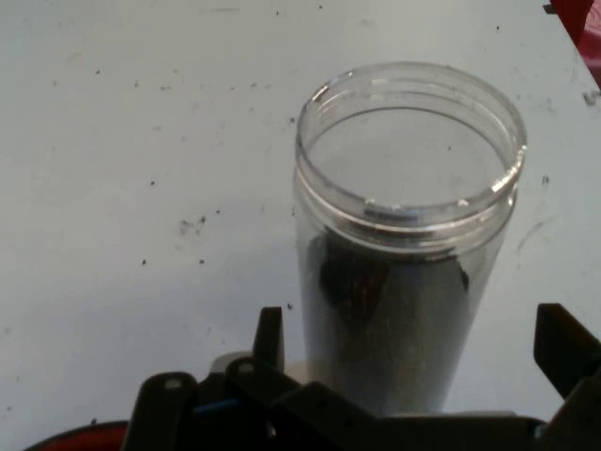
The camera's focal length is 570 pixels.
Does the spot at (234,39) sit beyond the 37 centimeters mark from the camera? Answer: yes
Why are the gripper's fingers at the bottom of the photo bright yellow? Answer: The gripper's fingers are not yellow; they are black.
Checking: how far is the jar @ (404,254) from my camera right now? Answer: ~15.3 centimeters
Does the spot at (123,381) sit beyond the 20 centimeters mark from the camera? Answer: yes
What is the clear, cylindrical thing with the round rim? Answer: It is a transparent jar with an open top.
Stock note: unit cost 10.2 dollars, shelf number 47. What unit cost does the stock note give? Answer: 10.2 dollars
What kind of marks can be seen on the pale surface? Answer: The surface is scattered with small dark specks and a few faint smudges.
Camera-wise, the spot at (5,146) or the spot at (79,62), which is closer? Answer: the spot at (5,146)
